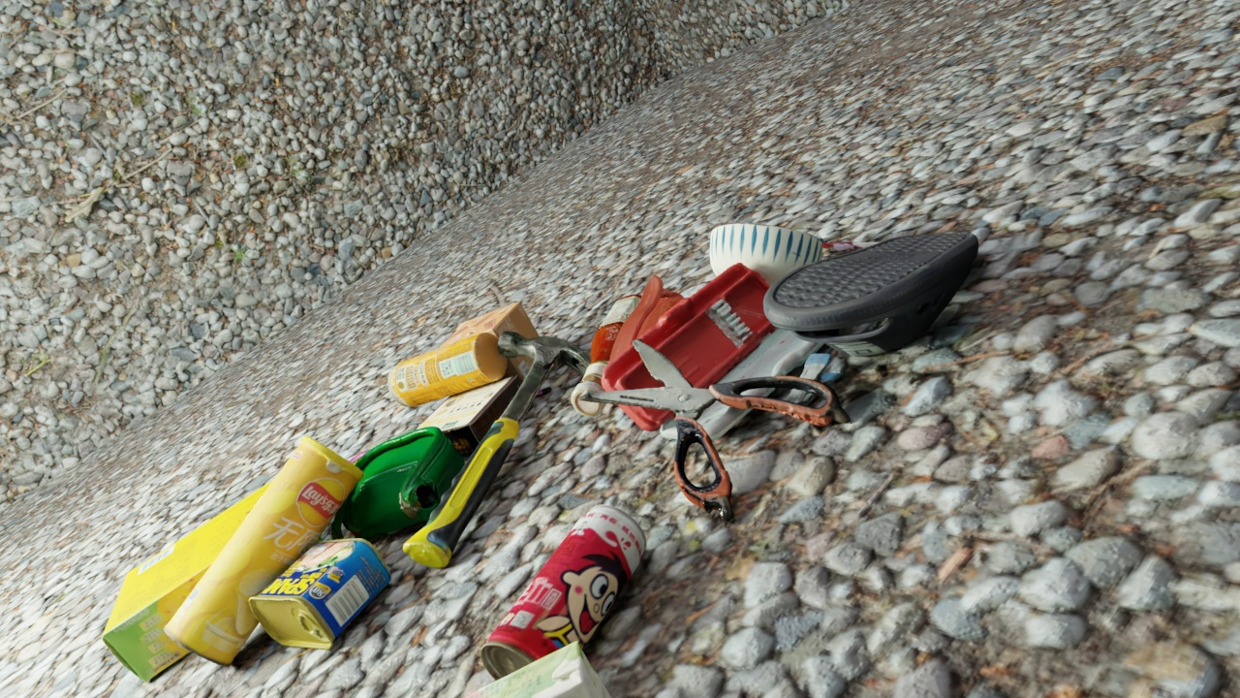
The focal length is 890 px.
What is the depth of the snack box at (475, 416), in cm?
100.9
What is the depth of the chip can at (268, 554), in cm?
84.9
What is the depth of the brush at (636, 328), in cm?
88.0
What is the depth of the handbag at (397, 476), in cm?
90.7
